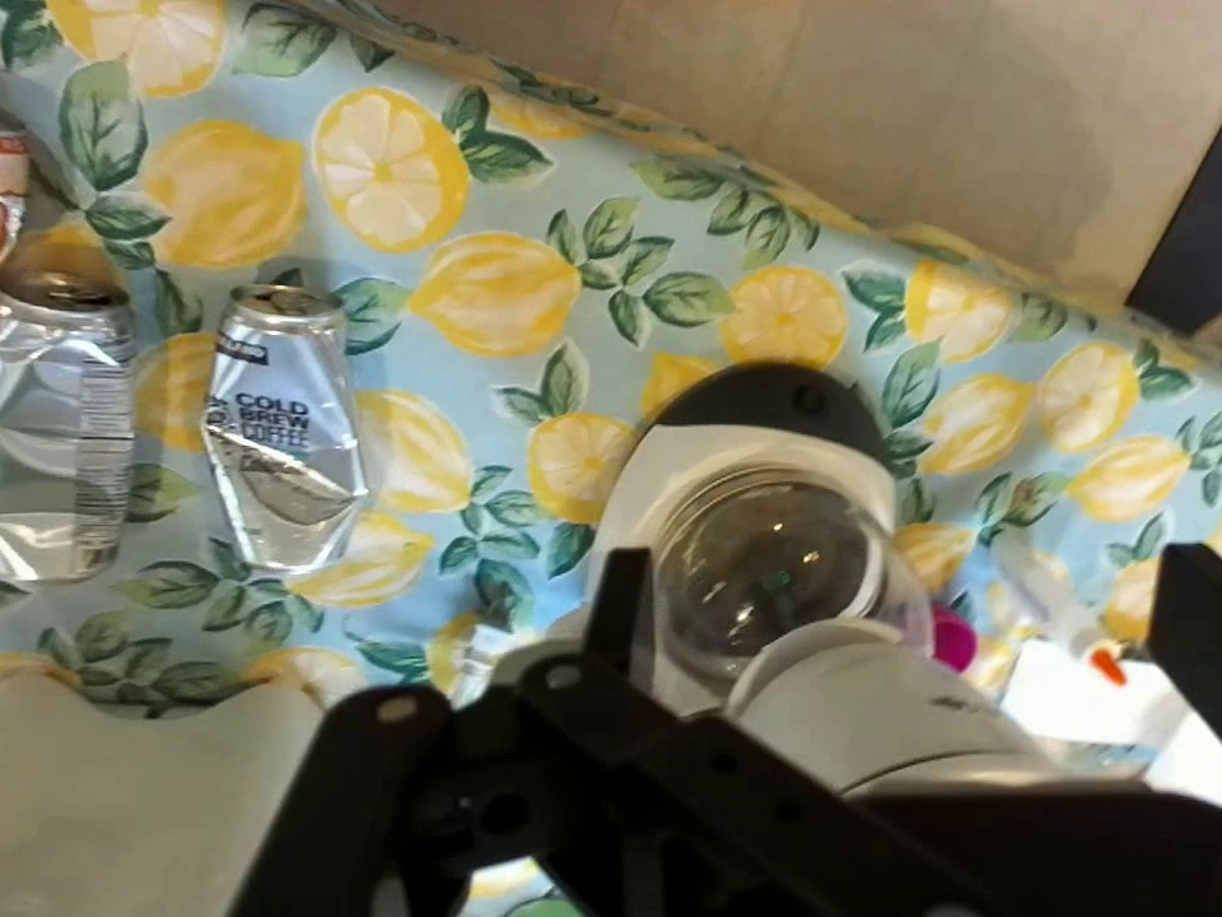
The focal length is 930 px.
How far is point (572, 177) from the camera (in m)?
0.501
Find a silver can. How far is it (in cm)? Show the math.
Location: (57, 386)
Edges: (52, 580), (59, 273)
Apparent size = sqrt((59 - 52)**2 + (580 - 273)**2) = 307 px
True size ~ 15.7 cm
Depth = focal length * true size / apparent size = 930 * 15.7 / 307 = 47.6 cm
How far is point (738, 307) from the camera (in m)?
0.552
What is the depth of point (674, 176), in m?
0.516
